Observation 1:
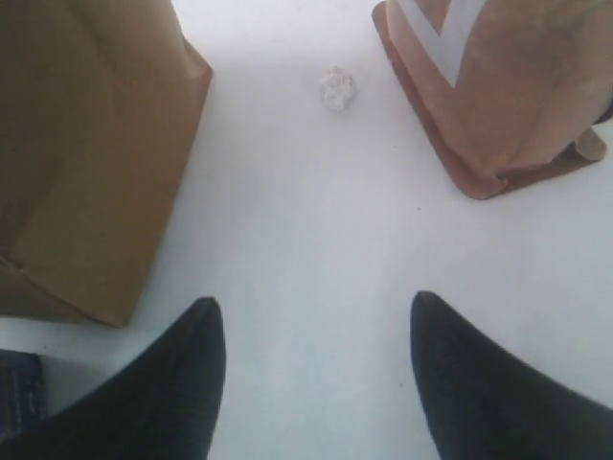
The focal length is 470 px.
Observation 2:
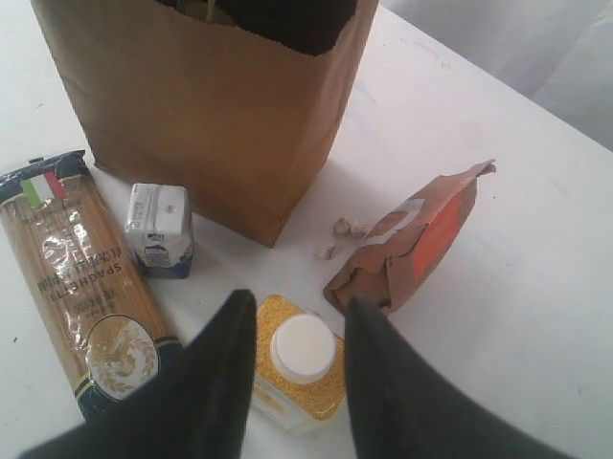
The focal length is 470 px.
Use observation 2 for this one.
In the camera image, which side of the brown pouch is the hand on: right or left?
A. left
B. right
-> A
